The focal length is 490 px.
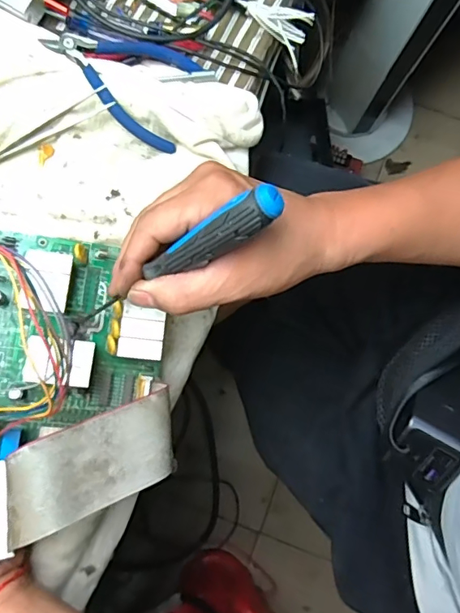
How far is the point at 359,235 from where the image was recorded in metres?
0.297

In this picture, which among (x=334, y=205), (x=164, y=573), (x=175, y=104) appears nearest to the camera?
(x=334, y=205)

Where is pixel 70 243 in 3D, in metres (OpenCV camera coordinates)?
(-0.114, -0.045, 0.338)

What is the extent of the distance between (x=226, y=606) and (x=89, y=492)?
2.116ft

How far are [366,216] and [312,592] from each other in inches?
35.38

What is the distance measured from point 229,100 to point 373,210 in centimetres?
14.8

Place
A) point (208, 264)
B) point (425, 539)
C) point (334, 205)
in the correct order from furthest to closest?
point (425, 539), point (334, 205), point (208, 264)

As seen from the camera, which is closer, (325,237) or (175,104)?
(325,237)

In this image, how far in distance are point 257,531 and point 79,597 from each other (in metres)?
0.680

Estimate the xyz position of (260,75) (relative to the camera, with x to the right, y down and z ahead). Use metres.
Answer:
(0.026, -0.193, 0.397)

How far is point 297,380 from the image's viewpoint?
0.489 metres

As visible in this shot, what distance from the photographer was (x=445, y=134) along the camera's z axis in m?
1.083

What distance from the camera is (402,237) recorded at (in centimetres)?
30.5

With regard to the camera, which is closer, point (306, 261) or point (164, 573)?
point (306, 261)

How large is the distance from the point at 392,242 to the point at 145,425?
7.50 inches

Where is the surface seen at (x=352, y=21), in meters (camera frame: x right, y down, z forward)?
(0.207, -0.484, 0.807)

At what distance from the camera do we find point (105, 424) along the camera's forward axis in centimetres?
29.8

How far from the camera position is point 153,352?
329 mm

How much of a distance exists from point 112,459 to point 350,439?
22.2 centimetres

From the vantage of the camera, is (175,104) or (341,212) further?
(175,104)

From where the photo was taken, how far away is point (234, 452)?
3.270 feet

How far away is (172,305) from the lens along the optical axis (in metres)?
0.272

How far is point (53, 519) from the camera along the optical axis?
0.274 m
